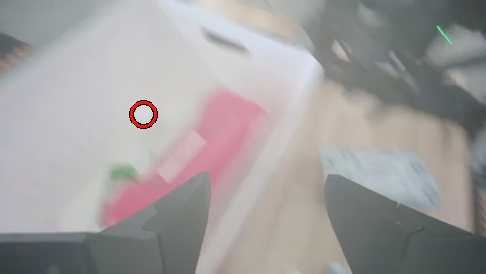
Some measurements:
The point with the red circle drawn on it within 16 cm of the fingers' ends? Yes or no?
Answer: No
